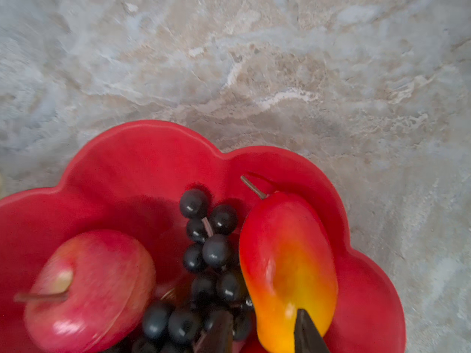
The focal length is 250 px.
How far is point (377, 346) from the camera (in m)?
0.153
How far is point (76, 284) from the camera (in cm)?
12.7
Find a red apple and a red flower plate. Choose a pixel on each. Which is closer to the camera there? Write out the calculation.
Red apple: at (99, 269), depth ≈ 13.2 cm
Red flower plate: at (126, 177), depth ≈ 15.4 cm
Compare the depths: 13.2 < 15.4
Closer: red apple
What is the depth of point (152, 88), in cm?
18.8
